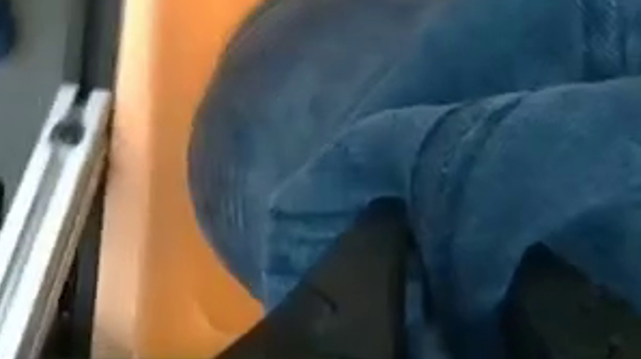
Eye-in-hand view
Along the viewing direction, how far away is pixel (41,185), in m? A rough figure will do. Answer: The camera is 0.23 m from pixel (41,185).
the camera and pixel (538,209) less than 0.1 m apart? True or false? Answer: True.
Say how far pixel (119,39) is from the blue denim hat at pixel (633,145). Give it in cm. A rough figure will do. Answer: Around 22 cm, point to point.
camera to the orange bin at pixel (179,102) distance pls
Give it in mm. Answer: Its depth is about 269 mm.
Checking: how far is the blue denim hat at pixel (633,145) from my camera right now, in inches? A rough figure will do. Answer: Estimated at 3 in.
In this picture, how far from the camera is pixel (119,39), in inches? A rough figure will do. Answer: It's about 10 in away.
